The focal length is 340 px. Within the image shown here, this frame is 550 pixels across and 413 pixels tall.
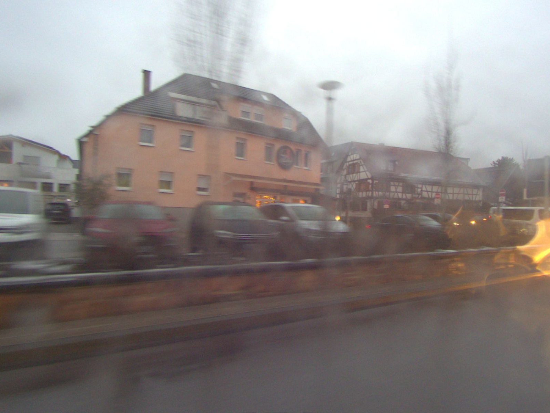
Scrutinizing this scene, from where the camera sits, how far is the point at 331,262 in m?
5.98

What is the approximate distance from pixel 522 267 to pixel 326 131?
20.6ft

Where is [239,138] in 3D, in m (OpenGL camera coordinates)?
(-2.47, 4.55, -23.67)

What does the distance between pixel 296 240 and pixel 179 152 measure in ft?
53.9

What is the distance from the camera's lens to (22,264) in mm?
4314

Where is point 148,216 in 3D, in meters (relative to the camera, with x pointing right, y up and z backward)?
(-2.04, -0.15, -5.49)

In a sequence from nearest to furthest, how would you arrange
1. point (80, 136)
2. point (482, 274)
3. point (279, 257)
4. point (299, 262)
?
point (299, 262)
point (279, 257)
point (482, 274)
point (80, 136)

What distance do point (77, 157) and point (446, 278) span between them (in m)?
18.5

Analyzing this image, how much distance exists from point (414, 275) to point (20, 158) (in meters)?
44.9

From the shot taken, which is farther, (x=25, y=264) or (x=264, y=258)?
(x=264, y=258)

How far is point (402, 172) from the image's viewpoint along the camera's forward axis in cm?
4283

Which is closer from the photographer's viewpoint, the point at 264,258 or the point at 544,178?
the point at 264,258

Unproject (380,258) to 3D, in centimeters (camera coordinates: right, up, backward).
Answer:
(207, -99, -665)

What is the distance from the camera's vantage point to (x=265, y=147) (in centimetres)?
2531

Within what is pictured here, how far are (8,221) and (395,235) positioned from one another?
7688mm

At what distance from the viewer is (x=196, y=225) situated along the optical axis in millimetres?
6166

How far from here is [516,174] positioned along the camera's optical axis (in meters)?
28.5

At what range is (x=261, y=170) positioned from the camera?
2447 centimetres

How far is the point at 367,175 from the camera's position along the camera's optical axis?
4236cm

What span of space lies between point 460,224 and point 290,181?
16.1m

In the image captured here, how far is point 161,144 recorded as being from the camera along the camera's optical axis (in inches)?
812

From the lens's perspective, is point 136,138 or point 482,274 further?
point 136,138

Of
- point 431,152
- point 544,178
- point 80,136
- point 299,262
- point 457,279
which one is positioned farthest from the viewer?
point 80,136
